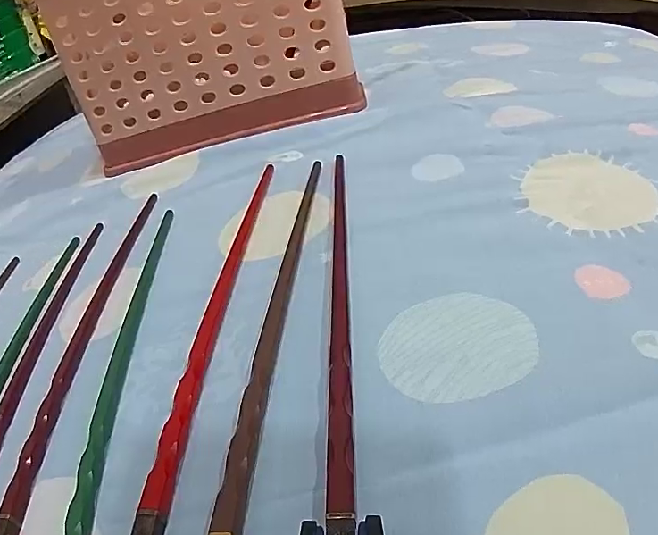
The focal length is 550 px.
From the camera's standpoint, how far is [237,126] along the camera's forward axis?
351mm

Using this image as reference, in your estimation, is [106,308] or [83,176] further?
[83,176]

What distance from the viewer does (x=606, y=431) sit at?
0.418 feet

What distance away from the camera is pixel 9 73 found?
2.480 feet

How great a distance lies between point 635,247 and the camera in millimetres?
185

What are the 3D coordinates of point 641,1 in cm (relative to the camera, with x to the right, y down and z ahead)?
(39.0, -37.6, 58.2)

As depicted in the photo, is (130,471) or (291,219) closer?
(130,471)

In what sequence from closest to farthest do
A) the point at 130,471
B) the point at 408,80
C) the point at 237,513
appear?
the point at 237,513, the point at 130,471, the point at 408,80

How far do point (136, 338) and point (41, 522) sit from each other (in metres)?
0.082

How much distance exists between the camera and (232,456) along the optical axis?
0.146 meters

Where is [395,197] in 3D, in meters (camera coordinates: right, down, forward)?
(0.029, -0.031, 0.244)

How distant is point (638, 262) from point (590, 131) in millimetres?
116

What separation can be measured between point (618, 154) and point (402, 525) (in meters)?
0.212

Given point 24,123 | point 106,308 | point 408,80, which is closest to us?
point 106,308

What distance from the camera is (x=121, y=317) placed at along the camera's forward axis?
22.1 cm

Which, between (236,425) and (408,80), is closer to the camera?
(236,425)

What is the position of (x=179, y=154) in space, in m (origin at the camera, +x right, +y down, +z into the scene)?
(-0.098, -0.078, 0.357)

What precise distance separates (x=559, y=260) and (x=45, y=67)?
2.276ft

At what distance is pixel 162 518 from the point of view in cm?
13.5

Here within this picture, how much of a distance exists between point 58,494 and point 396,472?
109mm

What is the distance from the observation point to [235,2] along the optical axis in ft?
1.004

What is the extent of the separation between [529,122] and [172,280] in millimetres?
202

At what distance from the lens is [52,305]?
245 millimetres
